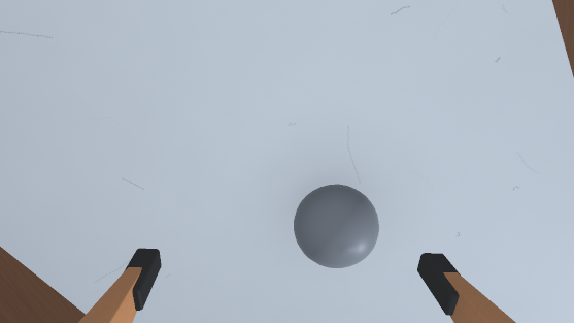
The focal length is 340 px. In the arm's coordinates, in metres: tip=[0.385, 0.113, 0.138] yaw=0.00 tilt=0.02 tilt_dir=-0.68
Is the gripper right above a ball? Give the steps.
Ball: pixel (336, 226)
Where the gripper would land: (277, 176)
Offset right in the image ≈ 0.023 m
Offset up in the image ≈ -0.007 m
Image right, in the arm's axes = (cos(yaw), sin(yaw)) = (cos(0.00), sin(0.00)) = (1.000, 0.000)
Image up, in the arm's axes = (-sin(yaw), cos(yaw)) = (0.000, 1.000)
Move = offset right × image right + offset up × image up = 0.023 × (1.000, 0.000) + (-0.007) × (0.000, 1.000) = (0.023, -0.007) m
Target = tip + move = (0.385, 0.113) + (0.023, -0.007) = (0.408, 0.106) m
Distance to move = √(0.023² + (-0.007)²) = 0.024 m
Lined up (within 0.02 m)? 0.024 ≥ 0.02, so no
